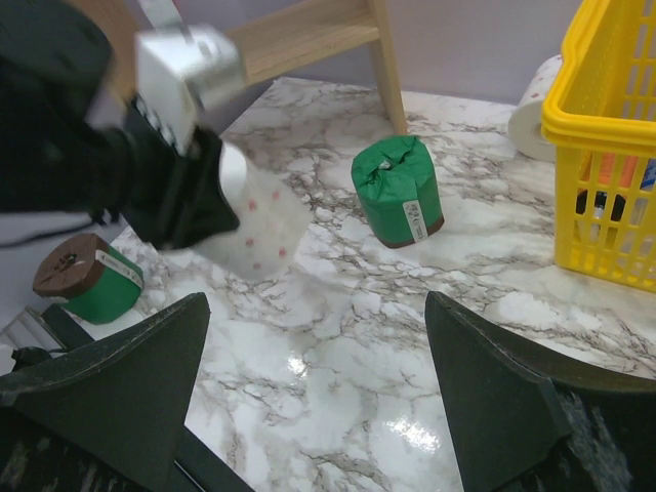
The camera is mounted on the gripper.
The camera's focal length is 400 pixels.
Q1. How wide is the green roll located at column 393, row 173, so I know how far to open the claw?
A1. 10.0 centimetres

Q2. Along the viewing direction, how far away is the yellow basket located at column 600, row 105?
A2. 47.3 centimetres

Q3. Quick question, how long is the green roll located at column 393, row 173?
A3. 14.6 centimetres

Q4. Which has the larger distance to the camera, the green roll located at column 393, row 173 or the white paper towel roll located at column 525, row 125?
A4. the white paper towel roll

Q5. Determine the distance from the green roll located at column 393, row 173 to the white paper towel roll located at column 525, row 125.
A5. 23.2 centimetres

